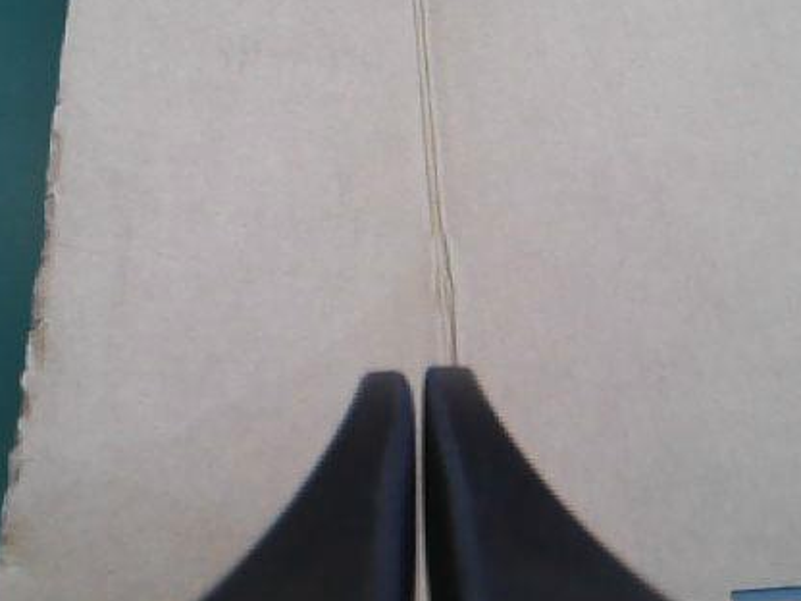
1. What distance lies between the spot at 667,160 and the tips of the gripper? Answer in centimetres.
roughly 15.1 centimetres
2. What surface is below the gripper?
A creased sheet of cardboard
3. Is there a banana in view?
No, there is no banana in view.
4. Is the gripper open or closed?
Closed, or very nearly so
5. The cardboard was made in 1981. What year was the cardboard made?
The cardboard was made in 1981.
